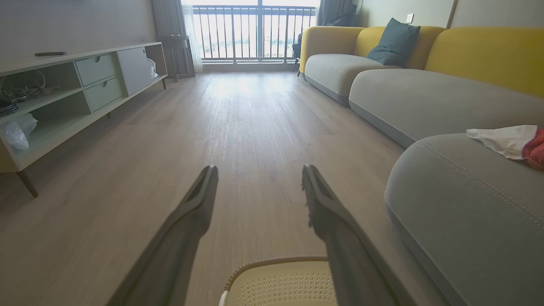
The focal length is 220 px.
Can you measure the surface at 438,275 to the surface at 132,59?
=> ~6.4 feet
Is the surface at 211,106 at a shallower depth than the surface at 438,275?
=> no
What is the depth separation between the surface at 132,59 and the surface at 257,58, the farther of the two?
=> ~6.5 feet
What is the Euclidean distance between the surface at 257,58 and the surface at 211,106?
=> ~6.6 feet
